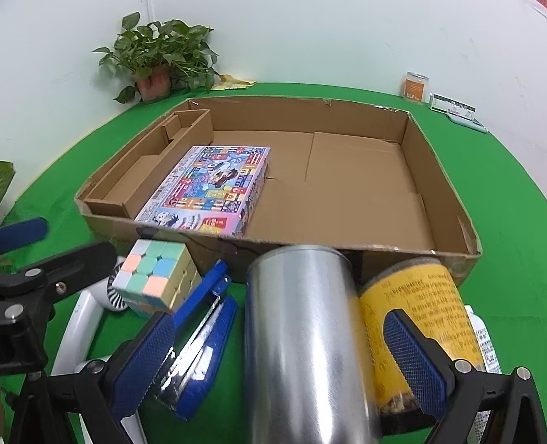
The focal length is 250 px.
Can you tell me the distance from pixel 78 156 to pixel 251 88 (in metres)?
0.618

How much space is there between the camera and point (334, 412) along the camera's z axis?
0.316 feet

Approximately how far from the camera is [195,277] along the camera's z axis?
0.231 meters

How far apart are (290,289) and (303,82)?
918 mm

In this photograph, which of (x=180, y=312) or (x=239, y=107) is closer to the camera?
(x=180, y=312)

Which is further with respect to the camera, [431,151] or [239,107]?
[239,107]

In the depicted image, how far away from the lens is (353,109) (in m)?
0.417

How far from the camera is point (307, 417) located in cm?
9.6

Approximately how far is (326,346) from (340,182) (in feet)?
0.870

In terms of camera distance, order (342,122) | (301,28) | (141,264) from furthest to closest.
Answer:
(301,28)
(342,122)
(141,264)

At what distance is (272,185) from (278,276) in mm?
209

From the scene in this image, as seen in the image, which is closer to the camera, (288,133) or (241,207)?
(241,207)

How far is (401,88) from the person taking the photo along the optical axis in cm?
76.1

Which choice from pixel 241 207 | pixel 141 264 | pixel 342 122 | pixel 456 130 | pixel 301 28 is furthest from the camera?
pixel 301 28

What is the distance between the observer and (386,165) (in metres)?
0.380

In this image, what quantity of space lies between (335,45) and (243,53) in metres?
0.348

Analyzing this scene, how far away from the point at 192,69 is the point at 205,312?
90.5 cm

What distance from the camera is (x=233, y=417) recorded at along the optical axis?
0.152m

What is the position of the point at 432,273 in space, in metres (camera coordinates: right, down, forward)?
(0.109, 0.033, 0.147)

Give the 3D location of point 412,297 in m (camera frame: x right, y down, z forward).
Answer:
(0.088, 0.046, 0.139)

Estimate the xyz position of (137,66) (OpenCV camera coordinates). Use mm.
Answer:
(-479, -556, 681)

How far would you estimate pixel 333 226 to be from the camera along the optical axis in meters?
0.289

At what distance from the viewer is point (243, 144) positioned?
1.475 ft
